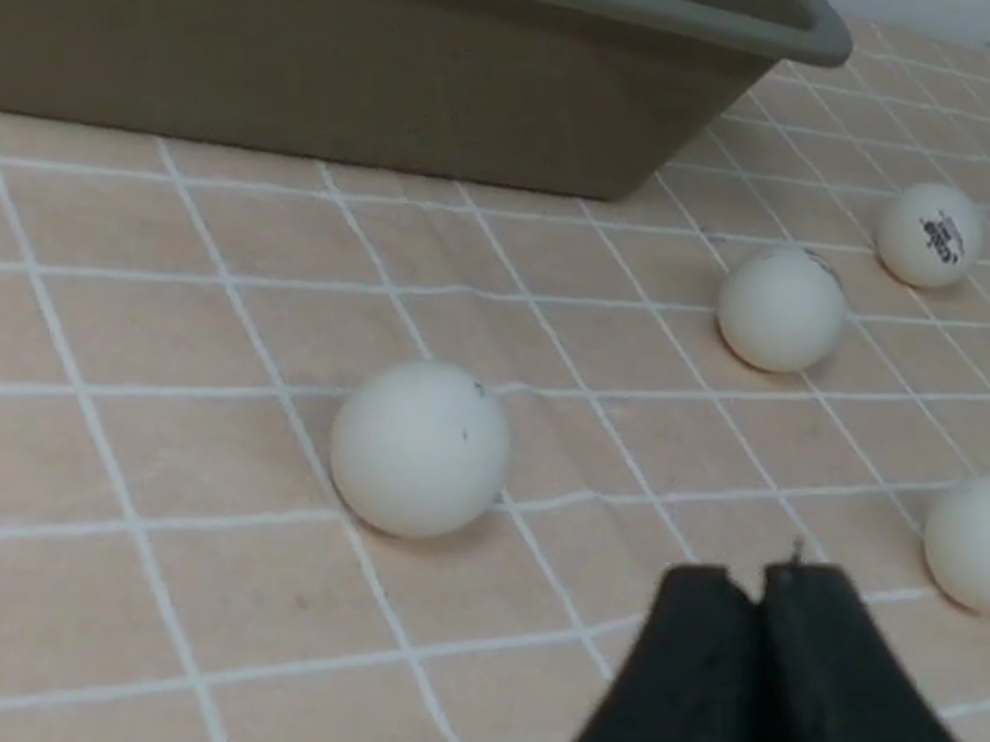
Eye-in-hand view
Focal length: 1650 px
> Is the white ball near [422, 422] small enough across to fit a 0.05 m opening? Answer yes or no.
yes
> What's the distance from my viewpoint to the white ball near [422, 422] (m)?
approximately 0.350 m
